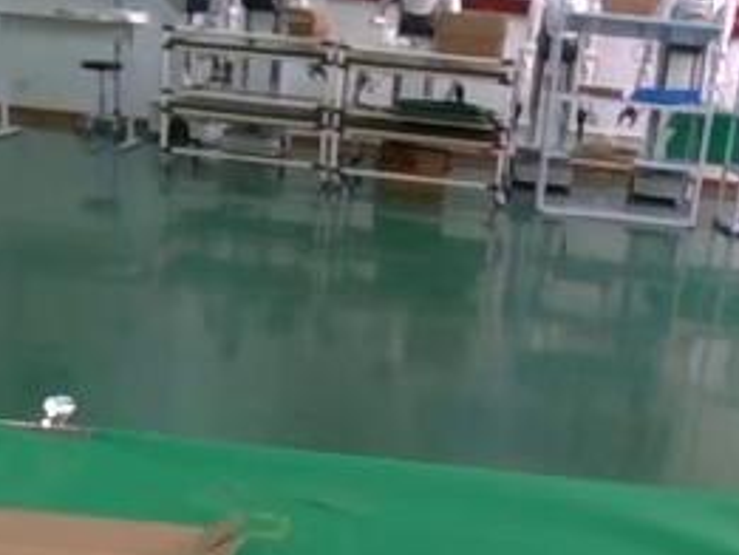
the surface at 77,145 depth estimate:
6.17 m
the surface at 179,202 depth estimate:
5.27 m
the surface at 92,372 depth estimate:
3.24 m
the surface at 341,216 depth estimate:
5.40 m
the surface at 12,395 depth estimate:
3.06 m
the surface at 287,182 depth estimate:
5.88 m
